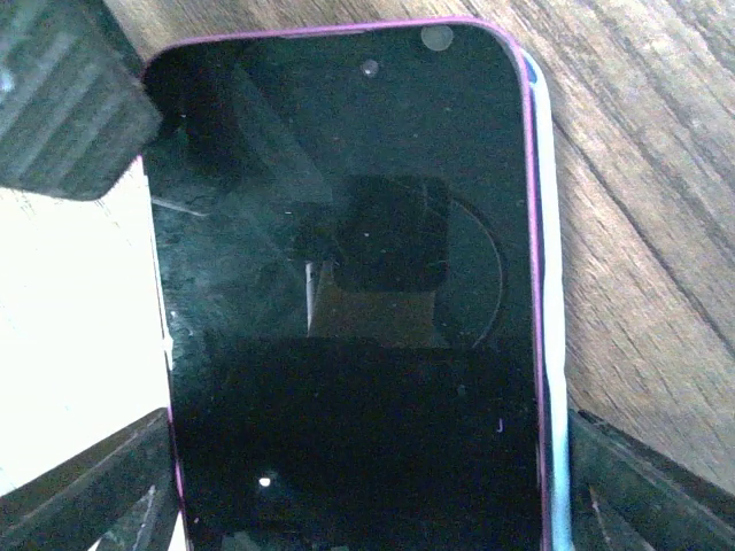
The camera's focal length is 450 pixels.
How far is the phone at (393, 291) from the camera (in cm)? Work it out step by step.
Real span ≈ 7.8 cm
Edge pixels: (165, 308), (559, 279)
Span in the image = sqrt((559 - 165)^2 + (308 - 279)^2) = 395 px
Depth = focal length * real span / span in the image = 450 * 7.8 / 395 = 8.9 cm
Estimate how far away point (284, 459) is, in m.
0.088
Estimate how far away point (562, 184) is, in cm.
9.6
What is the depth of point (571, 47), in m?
0.095
